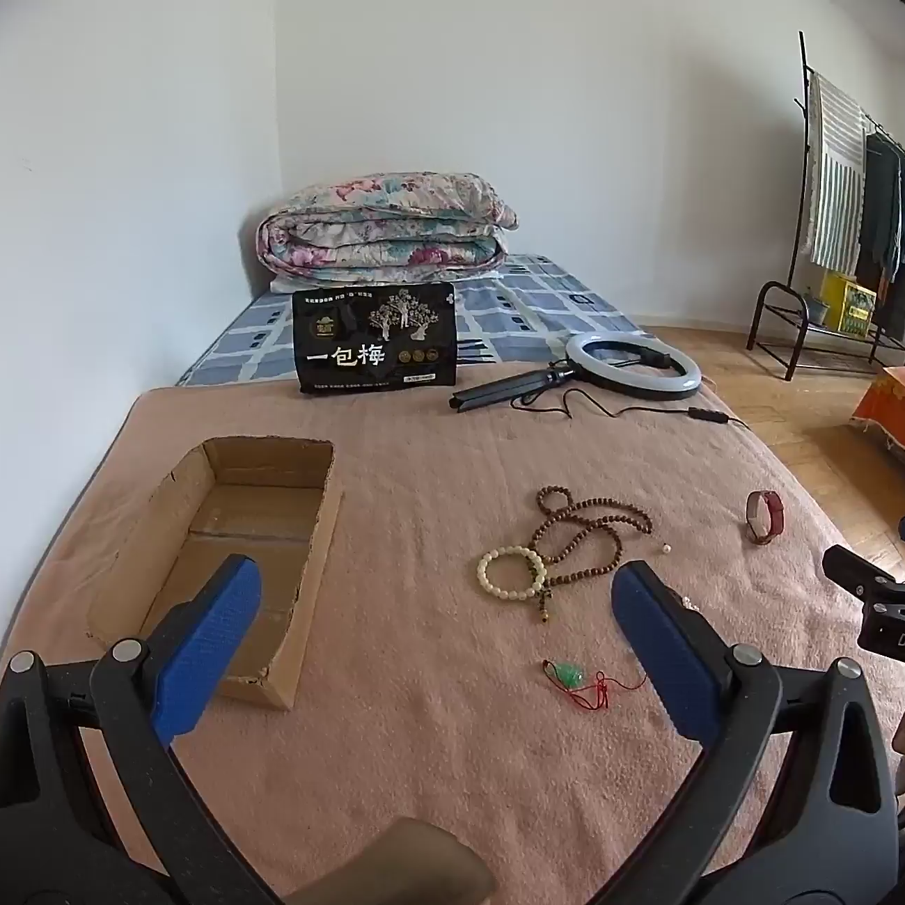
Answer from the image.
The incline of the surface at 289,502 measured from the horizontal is 1 deg.
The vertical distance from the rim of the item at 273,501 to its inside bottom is 2.2 inches.
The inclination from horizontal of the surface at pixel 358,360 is 70 deg.
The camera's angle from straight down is 54 deg.
